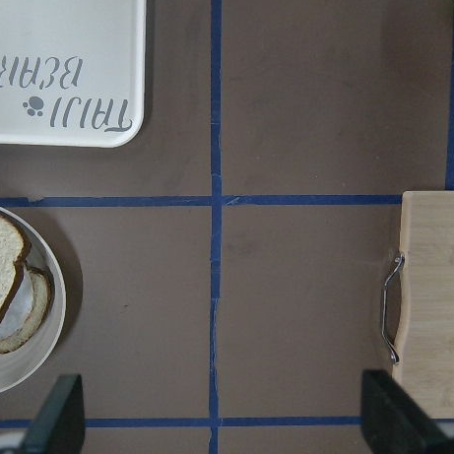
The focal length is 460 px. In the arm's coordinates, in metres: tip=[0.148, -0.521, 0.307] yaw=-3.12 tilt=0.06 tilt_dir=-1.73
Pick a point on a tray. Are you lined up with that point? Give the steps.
Tray: at (7, 62)
Where the gripper would land: (195, 257)
Offset right in the picture ≈ -0.178 m
Offset up in the picture ≈ 0.197 m
Picture right, in the arm's axes = (cos(yaw), sin(yaw)) = (cos(-3.12), sin(-3.12)) = (-1.000, -0.022)
Picture up, in the arm's axes = (-sin(yaw), cos(yaw)) = (0.022, -1.000)
Move = offset right × picture right + offset up × picture up = -0.178 × (-1.000, -0.022) + 0.197 × (0.022, -1.000) = (0.182, -0.193) m
Goal = tip + move = (0.148, -0.521) + (0.182, -0.193) = (0.330, -0.714) m
Distance to move = √(0.182² + (-0.193)²) = 0.265 m
Lined up (within 0.02 m)? 0.265 ≥ 0.02, so no
